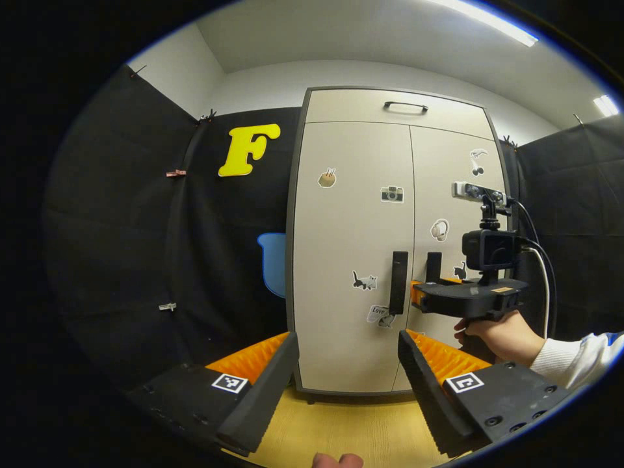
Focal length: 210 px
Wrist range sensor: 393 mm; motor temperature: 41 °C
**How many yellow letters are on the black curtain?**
One

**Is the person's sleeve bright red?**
No, the sleeve is mostly white.

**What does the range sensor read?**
393 mm

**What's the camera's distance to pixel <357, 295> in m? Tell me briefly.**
Maybe 0.419 metres.

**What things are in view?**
Beige cabinet, stickers, yellow letter, black curtains, grippers, cameras, a hand, ceiling lights

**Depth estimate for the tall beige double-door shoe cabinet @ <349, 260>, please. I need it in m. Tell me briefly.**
Depth: 0.423 metres.

